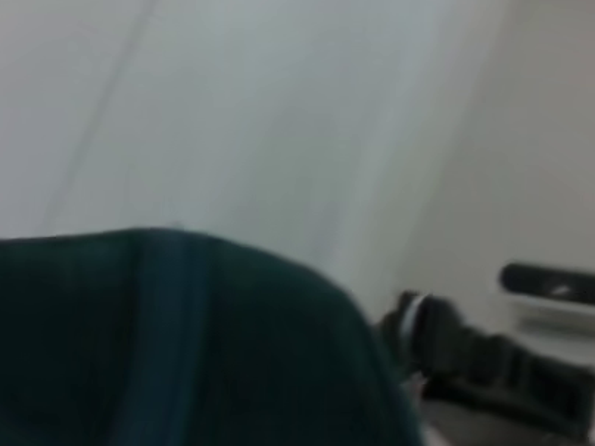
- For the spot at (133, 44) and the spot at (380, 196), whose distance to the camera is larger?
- The spot at (380, 196).
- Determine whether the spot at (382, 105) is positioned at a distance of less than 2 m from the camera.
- Yes.
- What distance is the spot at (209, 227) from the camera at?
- 0.94 m.
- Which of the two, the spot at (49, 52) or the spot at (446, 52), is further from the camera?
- The spot at (446, 52).
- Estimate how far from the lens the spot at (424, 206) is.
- 1.64 m.
